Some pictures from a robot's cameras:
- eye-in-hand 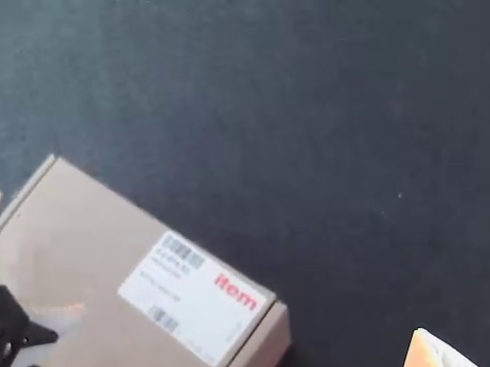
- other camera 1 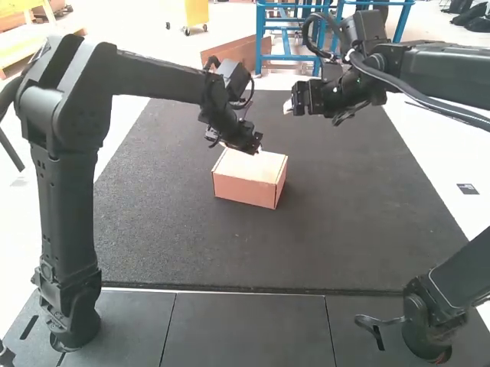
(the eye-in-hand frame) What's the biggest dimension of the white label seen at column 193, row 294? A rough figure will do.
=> 7 cm
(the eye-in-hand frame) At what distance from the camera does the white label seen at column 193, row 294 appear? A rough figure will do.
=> 29 cm
